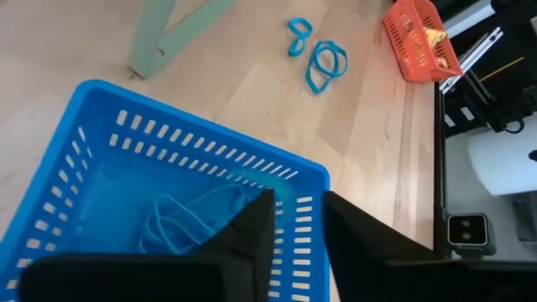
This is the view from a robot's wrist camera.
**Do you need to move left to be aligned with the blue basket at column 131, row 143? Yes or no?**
yes

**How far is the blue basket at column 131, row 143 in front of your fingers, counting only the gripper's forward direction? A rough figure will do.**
0.06 m

